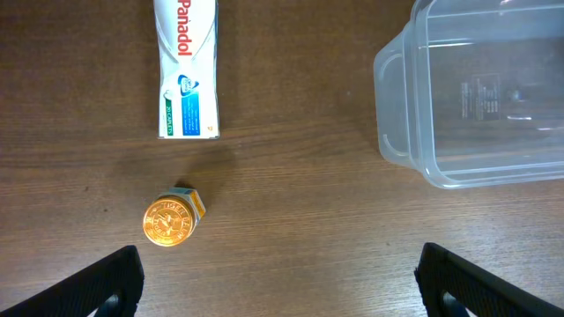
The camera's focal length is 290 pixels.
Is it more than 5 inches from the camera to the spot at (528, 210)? yes
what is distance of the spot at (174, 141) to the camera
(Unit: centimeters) 27.0 centimeters
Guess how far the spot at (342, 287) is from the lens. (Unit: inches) 11.5 inches
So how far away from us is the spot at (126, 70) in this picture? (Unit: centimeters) 26.3 centimeters
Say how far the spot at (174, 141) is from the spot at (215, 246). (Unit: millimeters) 110 millimeters
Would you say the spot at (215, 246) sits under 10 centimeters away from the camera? no
